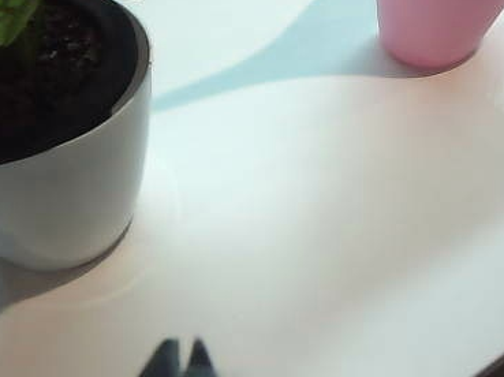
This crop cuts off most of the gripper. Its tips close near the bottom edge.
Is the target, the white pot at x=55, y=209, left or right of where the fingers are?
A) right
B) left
B) left
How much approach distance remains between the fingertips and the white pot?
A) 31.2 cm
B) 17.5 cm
B) 17.5 cm
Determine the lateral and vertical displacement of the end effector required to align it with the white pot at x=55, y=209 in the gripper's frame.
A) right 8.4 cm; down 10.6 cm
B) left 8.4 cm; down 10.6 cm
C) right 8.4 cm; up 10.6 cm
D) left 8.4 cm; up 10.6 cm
B) left 8.4 cm; down 10.6 cm
